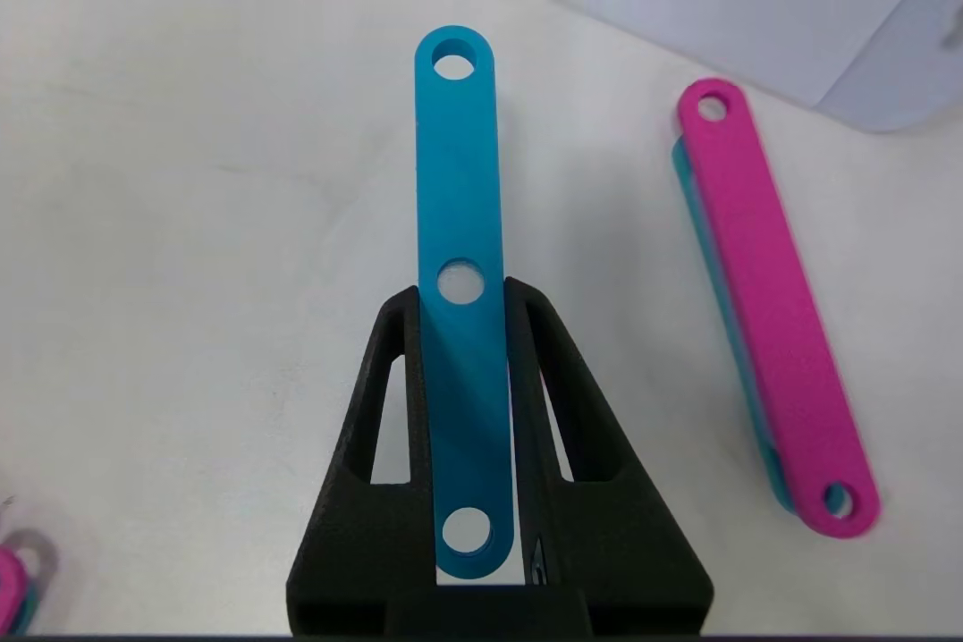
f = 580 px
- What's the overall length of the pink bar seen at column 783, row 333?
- ~13.1 cm.
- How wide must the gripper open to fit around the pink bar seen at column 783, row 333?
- ~2.1 cm.
